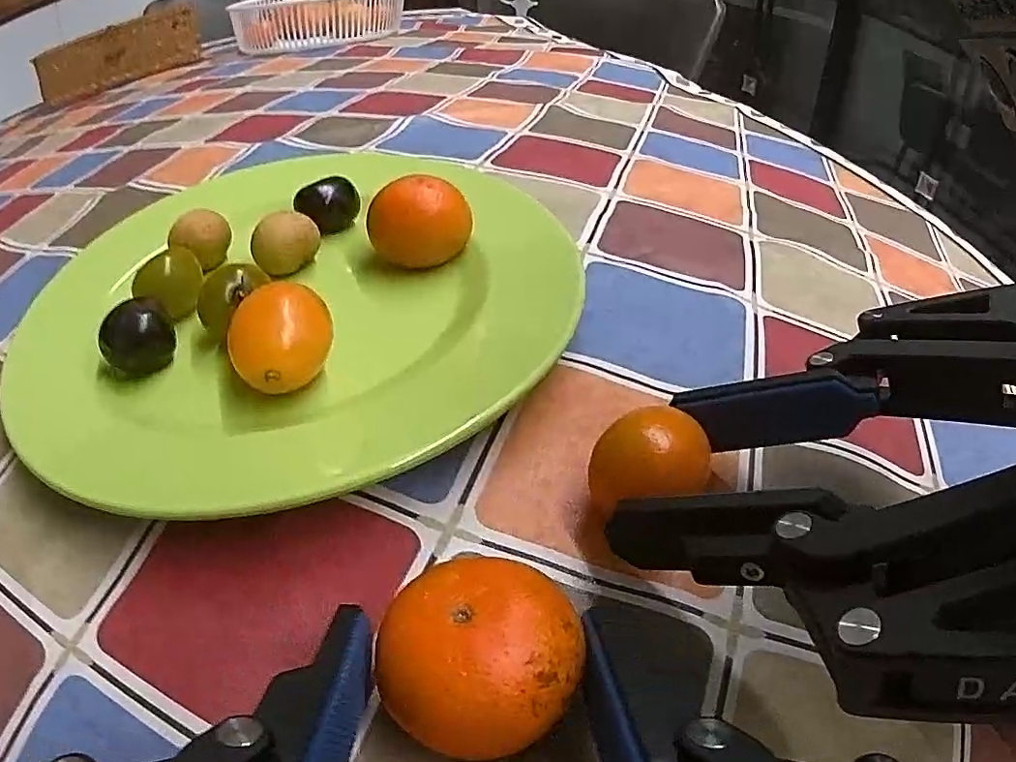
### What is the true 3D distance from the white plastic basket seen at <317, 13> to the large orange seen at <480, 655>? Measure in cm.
The distance is about 84 cm.

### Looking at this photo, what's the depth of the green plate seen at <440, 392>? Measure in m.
That's 0.16 m.

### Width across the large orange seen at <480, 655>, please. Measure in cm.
4 cm, roughly.

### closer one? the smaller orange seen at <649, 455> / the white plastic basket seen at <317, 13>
I'd say the smaller orange.

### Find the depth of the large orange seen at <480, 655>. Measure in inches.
I'd say 4 in.

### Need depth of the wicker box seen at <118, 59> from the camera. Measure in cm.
58 cm.

